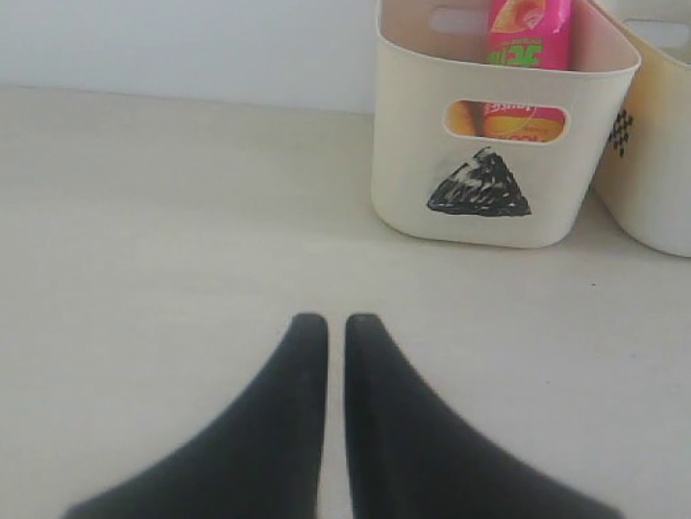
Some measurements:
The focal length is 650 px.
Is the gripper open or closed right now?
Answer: It's nearly closed, with just a narrow gap between its fingers.
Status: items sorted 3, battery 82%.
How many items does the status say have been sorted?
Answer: The status says 3 items have been sorted.
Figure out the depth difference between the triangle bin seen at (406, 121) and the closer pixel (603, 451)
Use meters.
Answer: 0.086
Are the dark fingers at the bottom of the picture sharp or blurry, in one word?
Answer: Blurry
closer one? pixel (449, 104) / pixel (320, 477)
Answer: pixel (320, 477)
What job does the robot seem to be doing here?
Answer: It seems to be sorting items into bins marked with different patterns.
